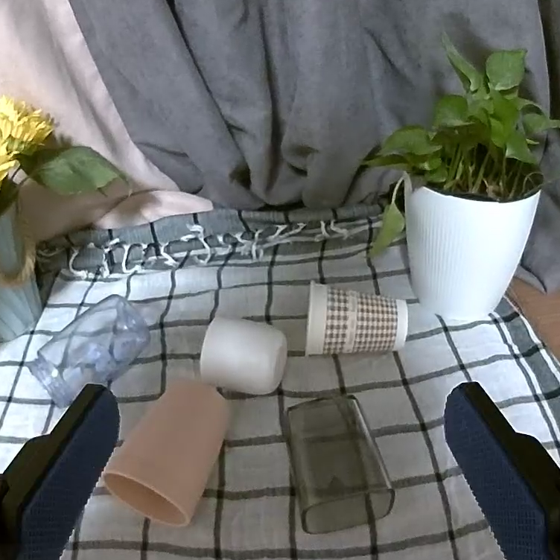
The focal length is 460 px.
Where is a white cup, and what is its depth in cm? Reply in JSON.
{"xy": [243, 354], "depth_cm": 39.0}
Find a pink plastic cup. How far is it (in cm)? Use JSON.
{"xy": [165, 453], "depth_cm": 30.3}
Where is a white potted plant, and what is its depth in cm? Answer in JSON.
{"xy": [468, 244], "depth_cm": 40.2}
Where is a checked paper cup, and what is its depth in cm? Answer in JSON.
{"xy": [355, 328], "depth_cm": 41.6}
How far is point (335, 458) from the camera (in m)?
0.35
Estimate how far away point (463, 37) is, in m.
0.42
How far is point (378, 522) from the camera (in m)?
0.30
